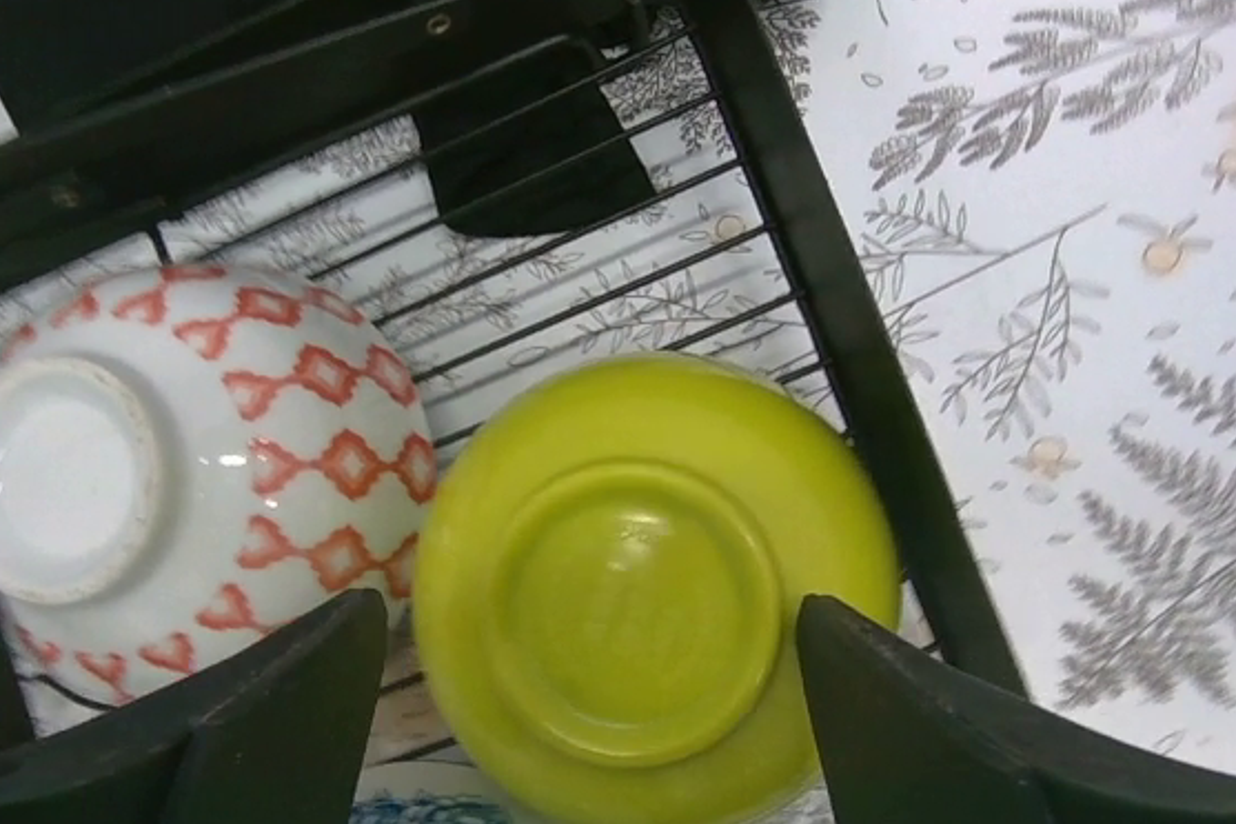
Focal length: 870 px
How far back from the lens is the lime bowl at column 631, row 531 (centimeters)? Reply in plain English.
The lime bowl at column 631, row 531 sits 15.1 cm from the camera.

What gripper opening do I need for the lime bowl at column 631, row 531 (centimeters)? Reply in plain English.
The true width of the lime bowl at column 631, row 531 is 7.7 cm.

